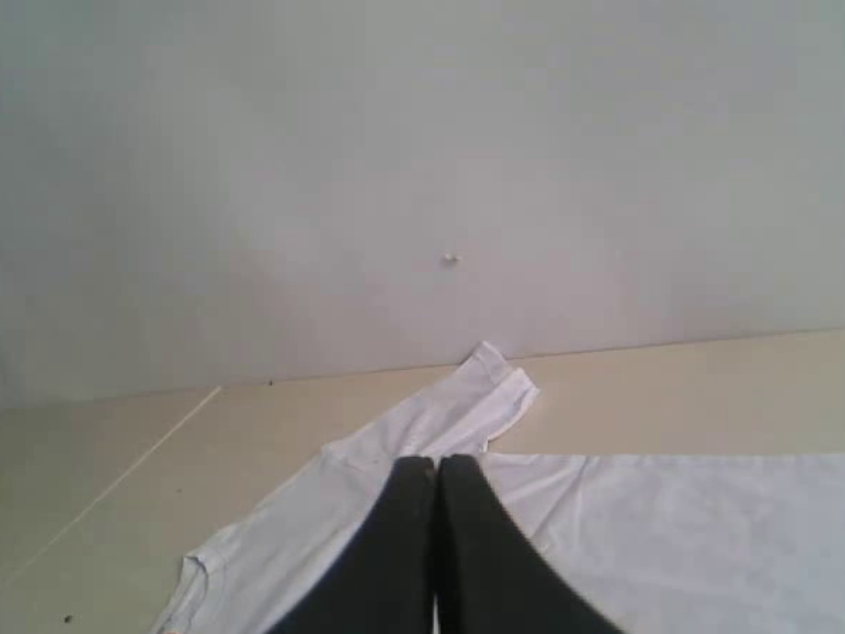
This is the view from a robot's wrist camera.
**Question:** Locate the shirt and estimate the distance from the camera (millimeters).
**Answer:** <718, 539>, 433 mm

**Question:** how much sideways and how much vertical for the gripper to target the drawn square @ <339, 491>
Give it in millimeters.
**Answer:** I'd need a view that shows the drawn square, and this one doesn't.

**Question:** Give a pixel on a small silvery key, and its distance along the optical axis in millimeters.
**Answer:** I can't find the small silvery key in this picture.

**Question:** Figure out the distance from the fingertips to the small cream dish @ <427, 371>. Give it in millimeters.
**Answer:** The camera can't see the small cream dish from here.

